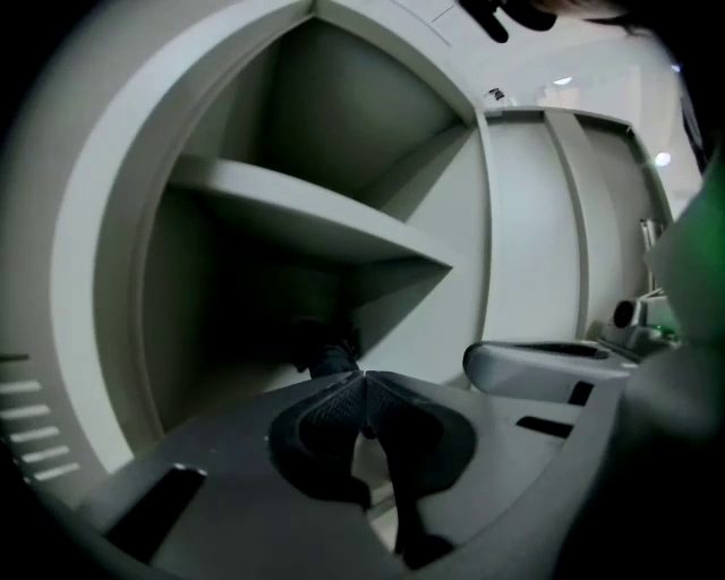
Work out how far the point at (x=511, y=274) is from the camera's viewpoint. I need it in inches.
5.6

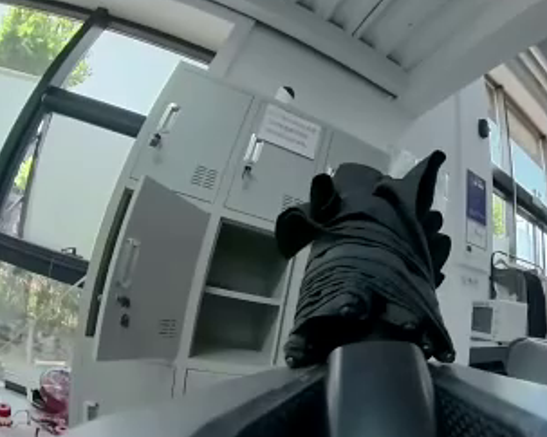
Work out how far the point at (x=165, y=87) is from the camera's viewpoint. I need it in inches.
35.1

